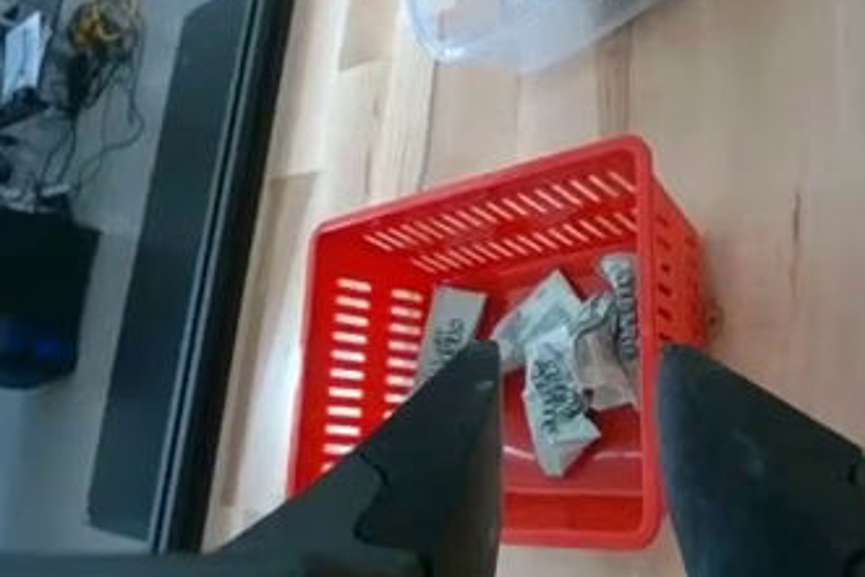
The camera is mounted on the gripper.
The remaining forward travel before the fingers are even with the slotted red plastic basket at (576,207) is 170 mm.
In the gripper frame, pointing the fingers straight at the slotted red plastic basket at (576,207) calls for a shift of 13 mm to the right and 32 mm down.
